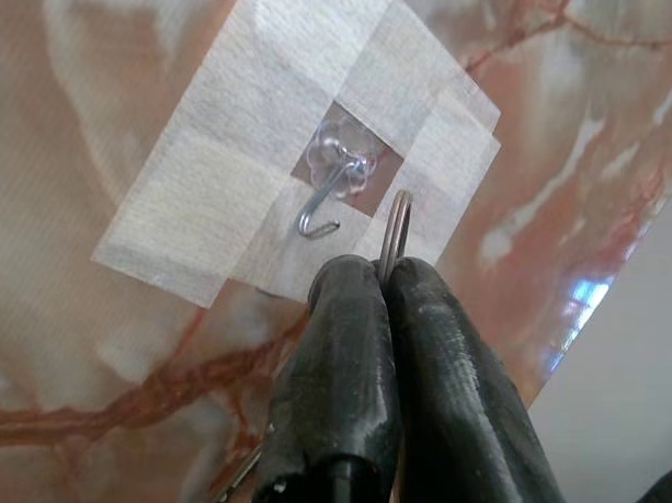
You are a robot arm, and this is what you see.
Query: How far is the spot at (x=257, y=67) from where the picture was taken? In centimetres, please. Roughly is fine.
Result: That's 11 centimetres.
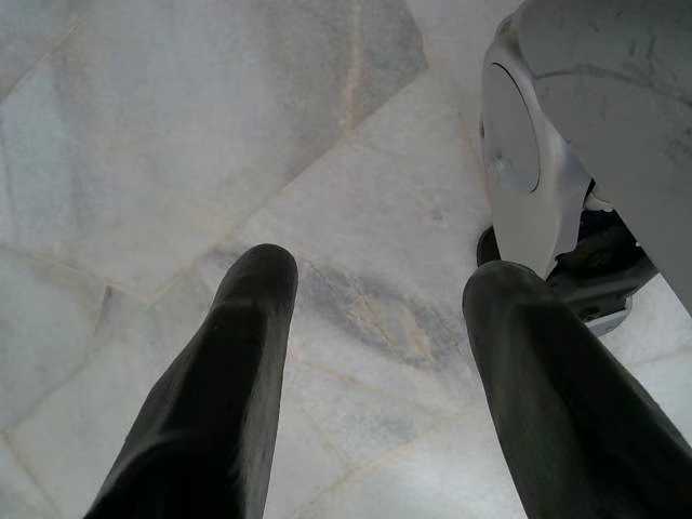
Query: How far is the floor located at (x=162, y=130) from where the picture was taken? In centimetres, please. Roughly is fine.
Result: That's 54 centimetres.
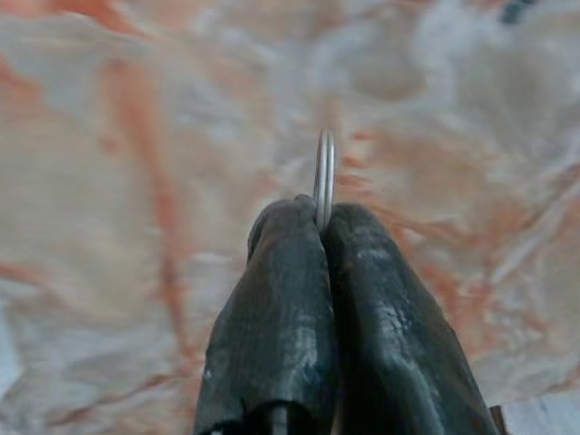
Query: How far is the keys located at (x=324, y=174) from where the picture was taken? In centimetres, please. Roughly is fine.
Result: That's 10 centimetres.
